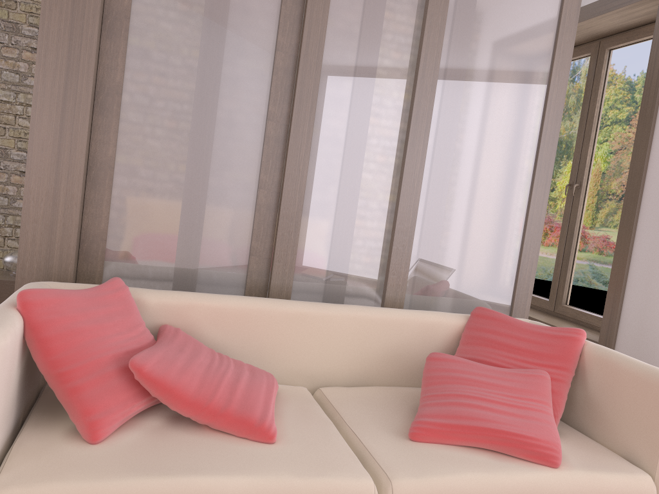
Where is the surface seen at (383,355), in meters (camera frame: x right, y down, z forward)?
(0.23, 0.46, 2.41)

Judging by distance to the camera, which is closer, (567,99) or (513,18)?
(513,18)

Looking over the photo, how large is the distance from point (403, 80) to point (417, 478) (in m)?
1.74

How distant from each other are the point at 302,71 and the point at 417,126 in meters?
0.57

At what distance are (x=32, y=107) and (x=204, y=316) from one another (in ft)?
3.30

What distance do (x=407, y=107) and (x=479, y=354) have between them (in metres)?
1.16

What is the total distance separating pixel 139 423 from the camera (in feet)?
5.61

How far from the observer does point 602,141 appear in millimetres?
4457

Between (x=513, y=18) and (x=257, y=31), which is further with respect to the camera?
(x=513, y=18)

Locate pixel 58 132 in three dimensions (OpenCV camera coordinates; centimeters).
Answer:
(-103, -43, 216)

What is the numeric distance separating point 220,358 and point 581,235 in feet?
11.6

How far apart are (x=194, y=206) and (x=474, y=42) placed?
1.49 metres

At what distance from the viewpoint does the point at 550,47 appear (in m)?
2.77

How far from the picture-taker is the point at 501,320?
243cm

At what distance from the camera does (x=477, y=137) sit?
8.89 ft

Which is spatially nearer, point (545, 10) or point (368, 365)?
point (368, 365)

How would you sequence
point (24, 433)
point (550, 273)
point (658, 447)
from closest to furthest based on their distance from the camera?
point (24, 433)
point (658, 447)
point (550, 273)

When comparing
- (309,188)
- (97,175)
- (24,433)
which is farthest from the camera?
(309,188)

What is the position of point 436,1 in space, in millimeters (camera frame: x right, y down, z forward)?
(477, -1099, 2555)

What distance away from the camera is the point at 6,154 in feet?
15.2

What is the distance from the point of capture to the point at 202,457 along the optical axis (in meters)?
1.55

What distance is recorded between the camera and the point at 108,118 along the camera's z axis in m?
2.31

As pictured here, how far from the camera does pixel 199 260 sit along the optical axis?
8.18ft
